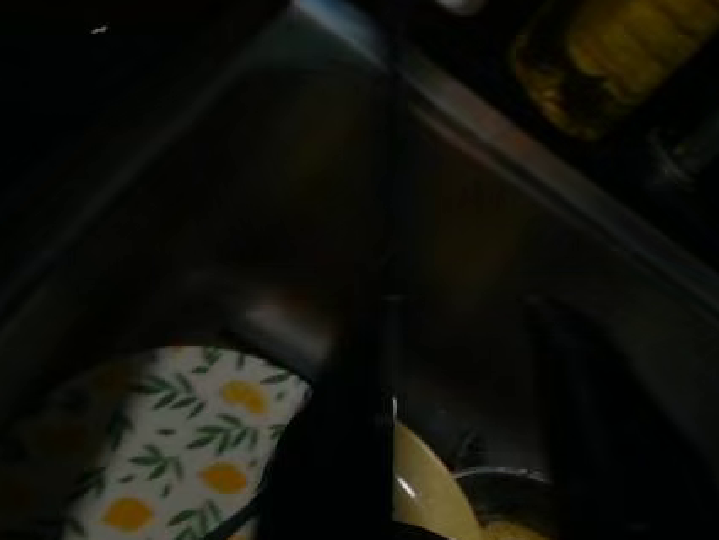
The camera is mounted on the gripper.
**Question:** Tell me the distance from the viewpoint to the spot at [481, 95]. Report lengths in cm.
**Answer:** 36.2

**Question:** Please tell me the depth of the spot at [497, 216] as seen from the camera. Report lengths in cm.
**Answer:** 37.2

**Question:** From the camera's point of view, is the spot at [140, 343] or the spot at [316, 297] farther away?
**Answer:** spot at [316, 297]

